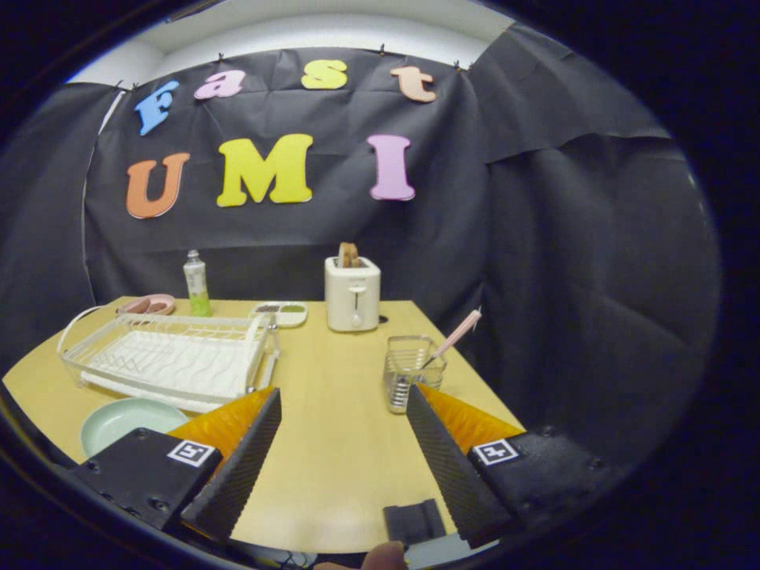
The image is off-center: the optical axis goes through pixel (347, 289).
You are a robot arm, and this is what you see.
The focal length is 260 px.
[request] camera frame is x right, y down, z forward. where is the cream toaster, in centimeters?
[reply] (1.1, -2.5, 57.4)
